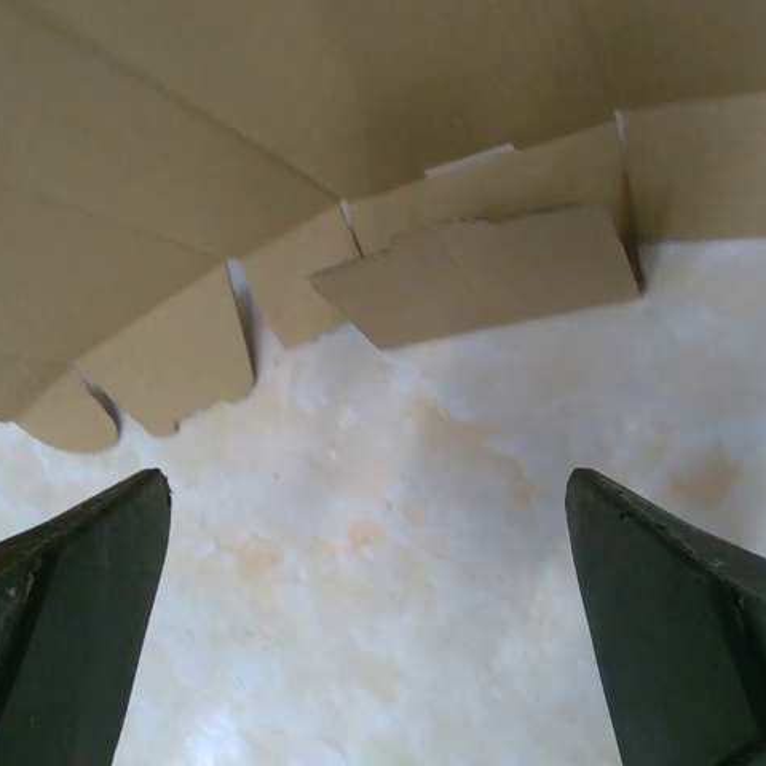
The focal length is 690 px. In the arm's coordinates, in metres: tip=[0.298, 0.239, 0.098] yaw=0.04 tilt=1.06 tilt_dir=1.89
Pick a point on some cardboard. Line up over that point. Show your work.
Cardboard: pixel (473, 275)
Going straight down, the gripper lands at: (487, 481)
Offset right in the picture ≈ 0.006 m (measured parallel to the ground, though from here the point appears left of the landing spot)
Offset up in the picture ≈ 0.059 m
Picture right, in the arm's axes = (cos(yaw), sin(yaw)) = (cos(0.04), sin(0.04)) = (0.999, 0.040)
Picture up, in the arm's axes = (-sin(yaw), cos(yaw)) = (-0.040, 0.999)
Move = offset right × picture right + offset up × picture up = 0.006 × (0.999, 0.040) + 0.059 × (-0.040, 0.999) = (0.004, 0.059) m
New position = tip + move = (0.298, 0.239) + (0.004, 0.059) = (0.302, 0.298) m
Length of the move = √(0.004² + 0.059²) = 0.059 m
Lined up before moving (within 0.02 m)? 0.059 ≥ 0.02, so no
